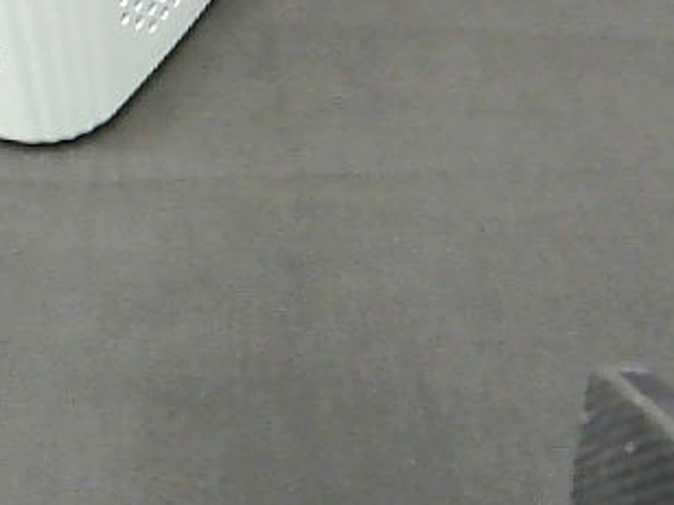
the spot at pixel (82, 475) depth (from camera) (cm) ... 38.5
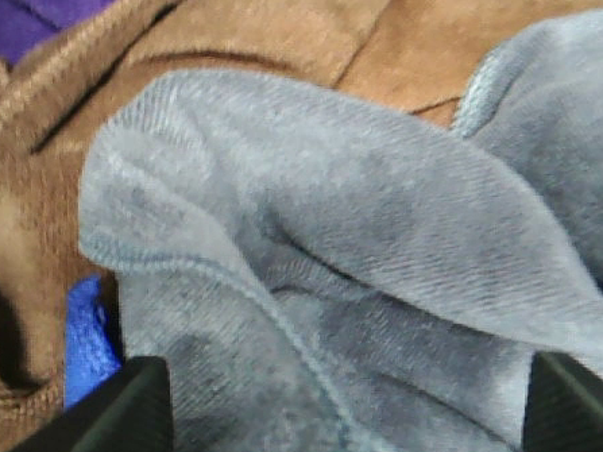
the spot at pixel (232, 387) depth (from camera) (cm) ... 12.6
